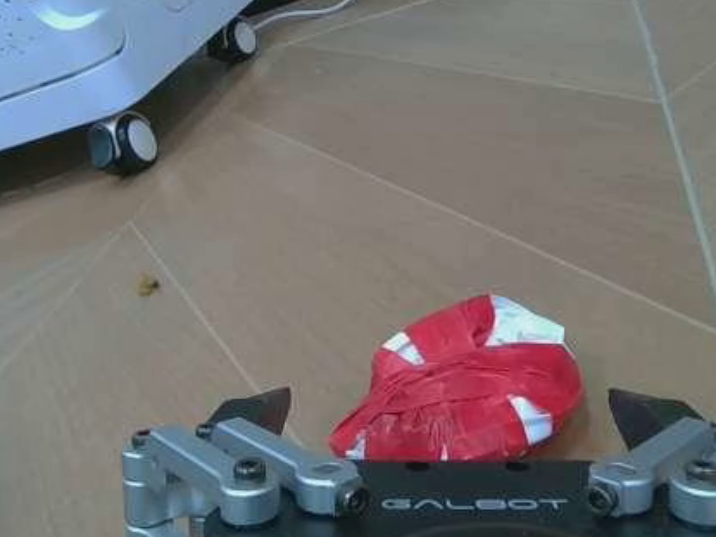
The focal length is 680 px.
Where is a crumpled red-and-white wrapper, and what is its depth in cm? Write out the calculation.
Position in the image: (461, 387)
Opposite edges: (371, 381), (580, 375)
Size in pixels = √((580 − 371)² + (381 − 375)²) = 209 px
Real size ≈ 7.3 cm
Depth = focal length × real size ÷ size in pixels = 680 × 7.3 ÷ 209 = 23.8 cm
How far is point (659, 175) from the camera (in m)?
0.343
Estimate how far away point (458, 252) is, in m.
0.348
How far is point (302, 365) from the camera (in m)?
0.316
